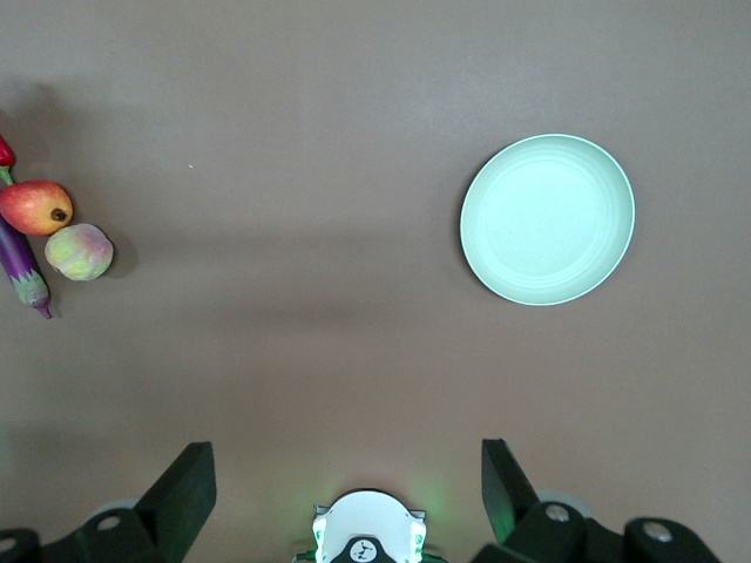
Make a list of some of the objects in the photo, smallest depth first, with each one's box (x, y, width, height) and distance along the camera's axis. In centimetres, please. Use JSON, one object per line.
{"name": "green and pink ball", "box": [45, 224, 69, 56], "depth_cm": 60.2}
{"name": "light green plate", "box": [460, 134, 175, 171], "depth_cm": 60.6}
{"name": "purple eggplant", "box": [0, 216, 52, 103], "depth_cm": 64.1}

